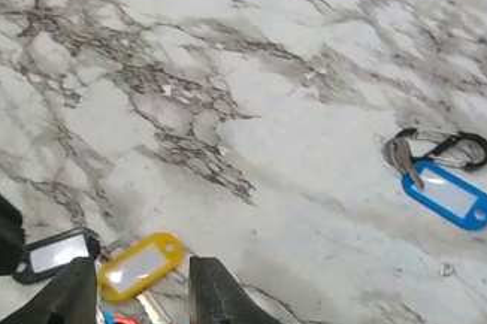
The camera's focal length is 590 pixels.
Question: If the blue-tagged key at x=466, y=206 were shoved sideways into the yellow tag at x=154, y=256, which side of the blue-tagged key at x=466, y=206 would take the hit, left or right, as the camera sees it?
Options: right | left
Answer: left

Question: Sorting by position in the frame with the highest in the image listed first, which of the blue-tagged key at x=466, y=206 or the yellow tag at x=154, y=256 comes first?
Options: the yellow tag | the blue-tagged key
Answer: the blue-tagged key

Question: Sweeping your gaze from the left side of the picture, which of the yellow tag at x=154, y=256 or the blue-tagged key at x=466, y=206 would you notice earlier?
Options: the yellow tag | the blue-tagged key
Answer: the yellow tag

